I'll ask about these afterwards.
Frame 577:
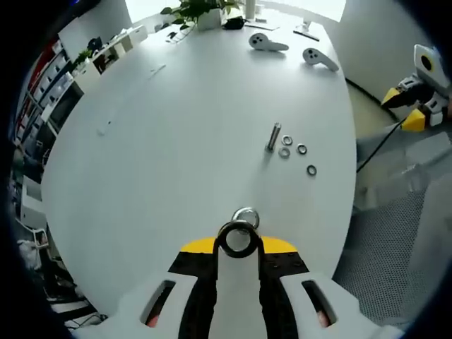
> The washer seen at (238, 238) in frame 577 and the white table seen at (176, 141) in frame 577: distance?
18.8 centimeters
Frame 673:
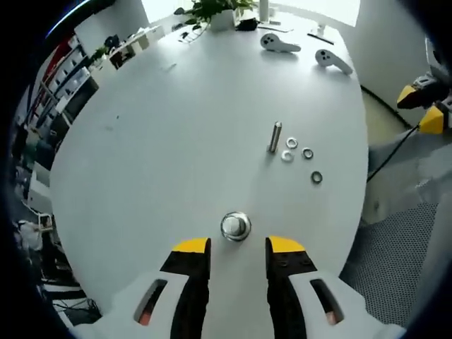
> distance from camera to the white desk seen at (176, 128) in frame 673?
25.3 centimeters
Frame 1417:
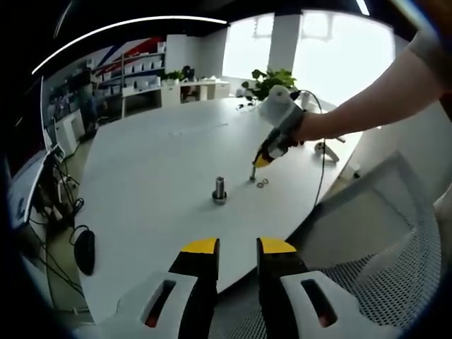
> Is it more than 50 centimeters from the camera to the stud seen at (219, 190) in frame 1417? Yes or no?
no
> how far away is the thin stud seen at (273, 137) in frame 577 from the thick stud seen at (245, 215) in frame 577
11.5 centimeters
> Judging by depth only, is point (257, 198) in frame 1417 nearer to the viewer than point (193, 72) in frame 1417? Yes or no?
yes
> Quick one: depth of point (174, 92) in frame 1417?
254.9 centimeters
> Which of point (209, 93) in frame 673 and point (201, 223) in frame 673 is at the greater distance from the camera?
point (209, 93) in frame 673
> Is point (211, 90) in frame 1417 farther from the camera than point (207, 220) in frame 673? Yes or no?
yes
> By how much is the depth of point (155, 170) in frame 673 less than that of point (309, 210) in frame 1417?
12.5 centimeters
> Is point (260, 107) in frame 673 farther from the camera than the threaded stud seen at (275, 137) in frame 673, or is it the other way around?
point (260, 107) in frame 673
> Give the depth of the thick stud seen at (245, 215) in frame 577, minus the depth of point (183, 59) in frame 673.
-18.0 centimeters
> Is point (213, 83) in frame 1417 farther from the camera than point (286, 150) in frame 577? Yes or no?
yes
